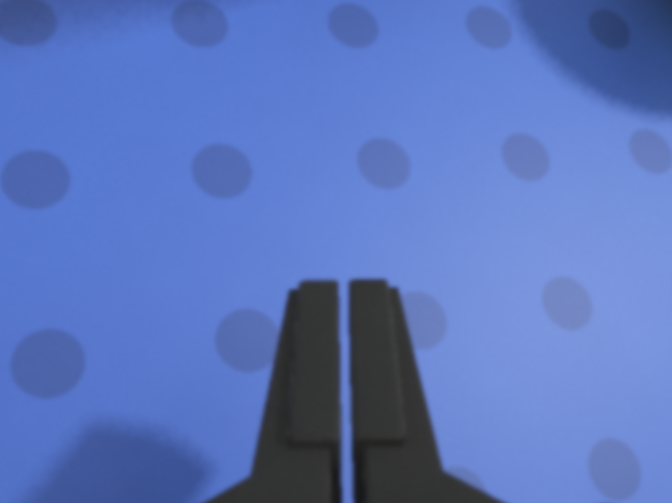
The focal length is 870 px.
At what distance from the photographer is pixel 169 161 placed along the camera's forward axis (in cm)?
15.3

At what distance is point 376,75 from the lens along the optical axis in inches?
6.78

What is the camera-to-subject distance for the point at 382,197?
0.163 meters

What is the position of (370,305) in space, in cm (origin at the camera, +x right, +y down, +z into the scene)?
(0.4, 0.7, 10.6)

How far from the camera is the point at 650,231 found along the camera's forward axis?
0.583 ft

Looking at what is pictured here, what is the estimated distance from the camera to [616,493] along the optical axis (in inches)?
6.08

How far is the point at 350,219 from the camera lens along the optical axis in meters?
0.159

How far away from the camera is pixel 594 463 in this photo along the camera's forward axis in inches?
6.12

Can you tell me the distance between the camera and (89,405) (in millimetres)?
135

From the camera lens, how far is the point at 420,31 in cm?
17.9
